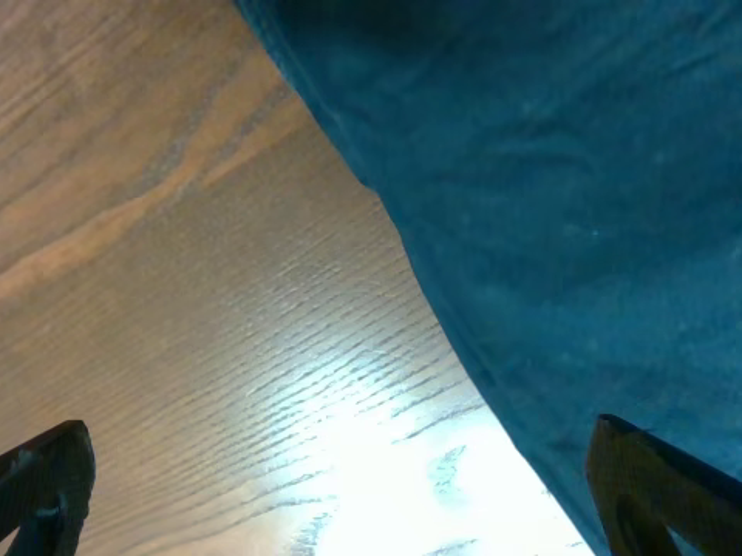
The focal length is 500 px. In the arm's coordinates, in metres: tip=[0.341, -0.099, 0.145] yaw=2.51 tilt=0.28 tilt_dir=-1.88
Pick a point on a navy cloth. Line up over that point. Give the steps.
Navy cloth: pixel (585, 139)
Going straight down, the gripper lands at: (366, 295)
Error right in the image ≈ 0.096 m
Error up in the image ≈ 0.074 m
Image right, in the arm's axes = (cos(yaw), sin(yaw)) = (cos(2.51), sin(2.51)) = (-0.807, 0.590)
Image up, in the arm's axes = (-sin(yaw), cos(yaw)) = (-0.590, -0.807)
Move = error right × image right + error up × image up = 0.096 × (-0.807, 0.590) + 0.074 × (-0.590, -0.807) = (-0.121, -0.003) m
New position = tip + move = (0.341, -0.099) + (-0.121, -0.003) = (0.220, -0.102) m
Distance to move = √((-0.121)² + (-0.003)²) = 0.121 m
Lined up to begin with (within 0.02 m)? 0.121 ≥ 0.02, so no
